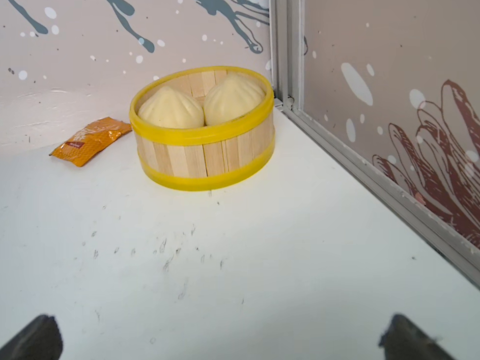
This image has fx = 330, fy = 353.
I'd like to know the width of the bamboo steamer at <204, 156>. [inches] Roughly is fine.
~6 inches
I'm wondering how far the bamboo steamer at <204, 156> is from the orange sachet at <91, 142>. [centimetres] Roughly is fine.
~18 centimetres
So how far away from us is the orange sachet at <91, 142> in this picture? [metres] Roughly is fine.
~0.43 metres
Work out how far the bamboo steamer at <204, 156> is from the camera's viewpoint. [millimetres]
~326 millimetres
